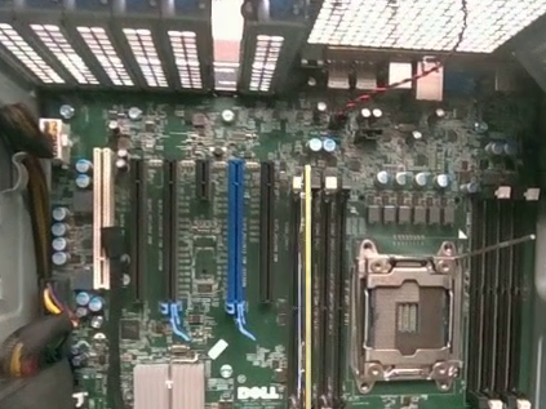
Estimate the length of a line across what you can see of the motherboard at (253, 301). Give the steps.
Real span ≈ 30.3 cm
Edge pixels: (75, 304), (530, 297)
Apparent span = √((530 - 75)² + (304 - 297)²) = 455 px
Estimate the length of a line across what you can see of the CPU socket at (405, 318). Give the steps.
Real span ≈ 8.3 cm
Edge pixels: (405, 256), (405, 379)
Apparent span = 379 - 256 = 123 px
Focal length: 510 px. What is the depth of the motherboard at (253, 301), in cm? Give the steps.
Distance = focal length · real span / apparent span = 510 · 30.3 / 455 = 34.0 cm
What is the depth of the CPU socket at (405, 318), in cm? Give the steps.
Distance = focal length · real span / apparent span = 510 · 8.3 / 123 = 34.4 cm
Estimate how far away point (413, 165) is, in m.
0.34
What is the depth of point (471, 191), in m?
0.34
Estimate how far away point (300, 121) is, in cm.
33.1
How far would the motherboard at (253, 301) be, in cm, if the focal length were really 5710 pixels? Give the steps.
Distance = focal length · real span / apparent span = 5710 · 30.3 / 455 = 380.2 cm
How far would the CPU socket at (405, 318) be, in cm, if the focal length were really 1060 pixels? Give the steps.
Distance = focal length · real span / apparent span = 1060 · 8.3 / 123 = 71.5 cm
